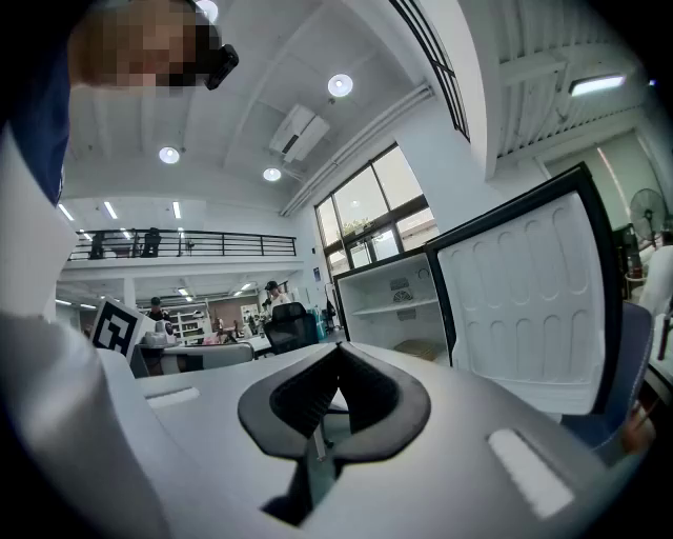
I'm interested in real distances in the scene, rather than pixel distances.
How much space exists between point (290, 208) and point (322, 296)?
311.1cm

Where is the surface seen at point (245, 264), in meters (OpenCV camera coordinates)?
(-2.775, -0.099, 4.343)

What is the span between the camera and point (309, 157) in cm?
399.6

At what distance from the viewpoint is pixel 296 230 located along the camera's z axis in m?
5.552

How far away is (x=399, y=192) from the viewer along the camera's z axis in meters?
3.274

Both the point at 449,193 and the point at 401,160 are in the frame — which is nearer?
the point at 449,193

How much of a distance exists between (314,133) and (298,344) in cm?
428.1

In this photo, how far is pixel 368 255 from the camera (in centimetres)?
403.0

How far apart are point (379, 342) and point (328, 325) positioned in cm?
393.9

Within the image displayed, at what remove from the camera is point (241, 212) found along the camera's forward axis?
4369mm

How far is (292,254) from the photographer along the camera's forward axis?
5.410m

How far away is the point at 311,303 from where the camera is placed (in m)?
5.065

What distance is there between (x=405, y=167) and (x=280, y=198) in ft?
13.409

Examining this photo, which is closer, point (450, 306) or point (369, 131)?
point (450, 306)

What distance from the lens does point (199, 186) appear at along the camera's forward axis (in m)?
3.357

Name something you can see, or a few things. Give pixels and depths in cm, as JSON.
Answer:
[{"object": "container", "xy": [421, 348], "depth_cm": 58.9}]

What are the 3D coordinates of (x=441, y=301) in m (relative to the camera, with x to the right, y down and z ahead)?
(0.272, 0.089, 0.380)
